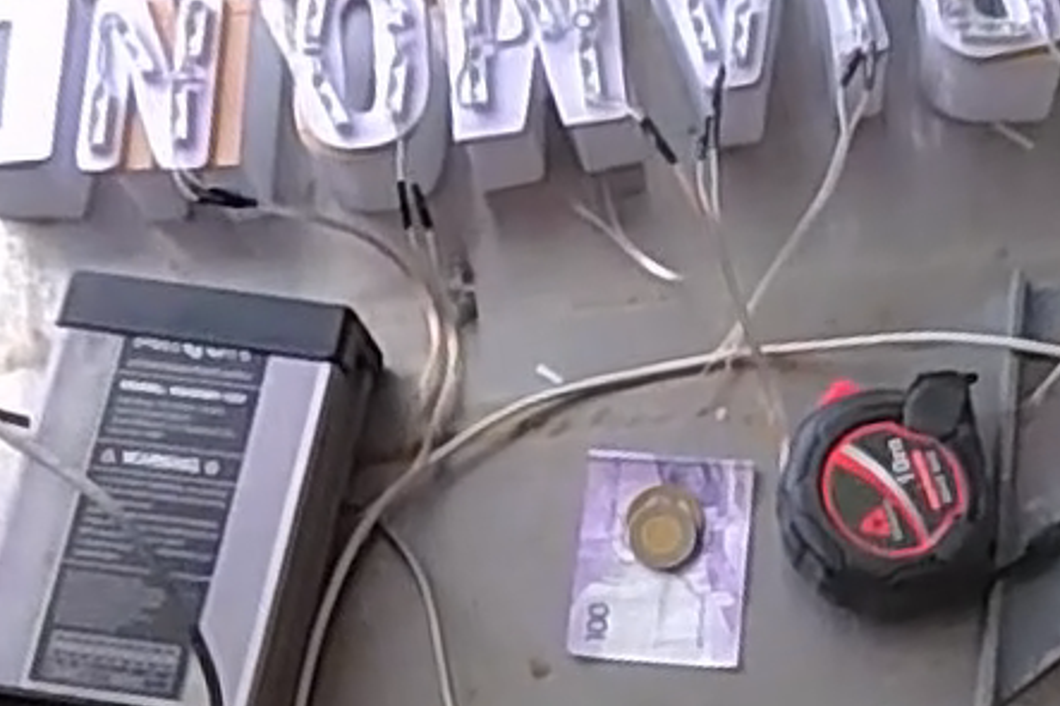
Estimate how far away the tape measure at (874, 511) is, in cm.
55.4
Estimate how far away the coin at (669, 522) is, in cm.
57.1
